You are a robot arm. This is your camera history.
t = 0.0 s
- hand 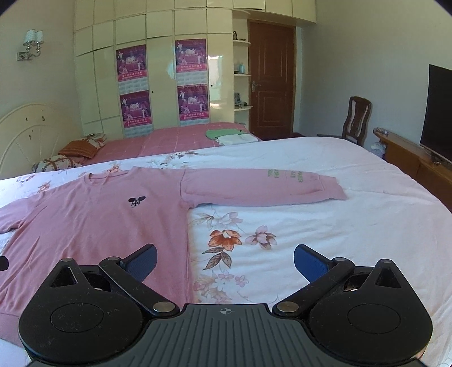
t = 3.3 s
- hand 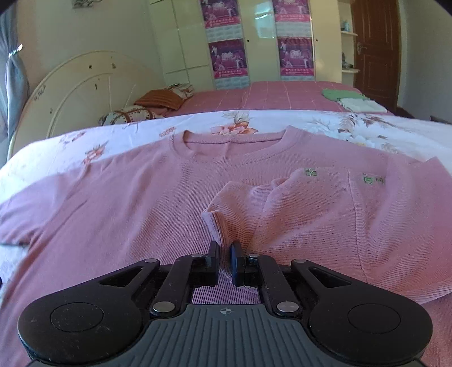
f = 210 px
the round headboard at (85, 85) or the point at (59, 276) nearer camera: The point at (59, 276).
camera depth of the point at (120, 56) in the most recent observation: 4 feet.
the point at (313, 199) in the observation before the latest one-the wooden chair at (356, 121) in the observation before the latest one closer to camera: The point at (313, 199) in the observation before the latest one.
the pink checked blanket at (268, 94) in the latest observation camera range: 4 feet.
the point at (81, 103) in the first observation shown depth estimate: 7 feet.
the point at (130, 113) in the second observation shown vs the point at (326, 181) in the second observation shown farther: The point at (130, 113) in the second observation shown.
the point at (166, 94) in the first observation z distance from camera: 8 feet.
